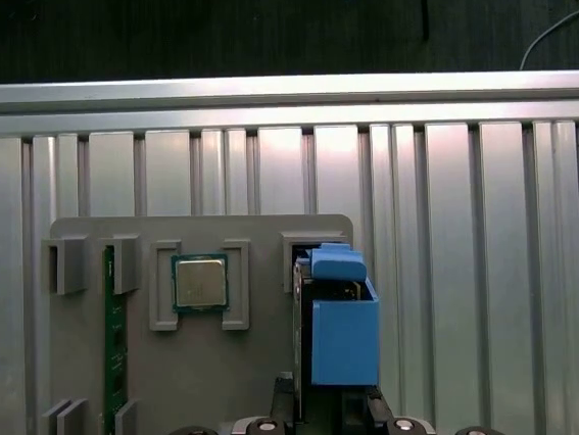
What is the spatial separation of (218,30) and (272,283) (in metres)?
1.027

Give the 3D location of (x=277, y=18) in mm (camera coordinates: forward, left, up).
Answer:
(1116, 33, 549)

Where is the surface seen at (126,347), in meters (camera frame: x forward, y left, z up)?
(0.272, 0.110, -0.087)

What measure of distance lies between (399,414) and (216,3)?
1.145m

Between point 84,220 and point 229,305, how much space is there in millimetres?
115

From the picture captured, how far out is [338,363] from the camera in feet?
0.396

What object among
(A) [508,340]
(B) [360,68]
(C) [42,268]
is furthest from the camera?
(B) [360,68]

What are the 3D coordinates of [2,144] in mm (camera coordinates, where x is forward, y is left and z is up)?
(286, 201, 51)

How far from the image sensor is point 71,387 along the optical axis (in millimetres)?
274

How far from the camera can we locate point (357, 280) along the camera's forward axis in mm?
129

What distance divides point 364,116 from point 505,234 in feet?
0.432

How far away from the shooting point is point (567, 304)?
28.0 centimetres

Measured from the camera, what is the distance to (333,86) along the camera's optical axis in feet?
0.940

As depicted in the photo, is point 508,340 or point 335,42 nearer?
point 508,340

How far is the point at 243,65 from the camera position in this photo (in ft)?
3.647

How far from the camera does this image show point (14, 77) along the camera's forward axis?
1126 mm

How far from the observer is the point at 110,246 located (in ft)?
0.840

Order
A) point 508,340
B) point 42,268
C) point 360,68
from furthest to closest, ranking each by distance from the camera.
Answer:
point 360,68, point 508,340, point 42,268

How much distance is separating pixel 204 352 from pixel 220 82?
0.188 metres

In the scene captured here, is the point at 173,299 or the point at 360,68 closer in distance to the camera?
the point at 173,299

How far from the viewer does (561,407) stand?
278 millimetres

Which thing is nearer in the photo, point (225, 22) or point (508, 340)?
point (508, 340)

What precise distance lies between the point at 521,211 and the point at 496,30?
108.5cm
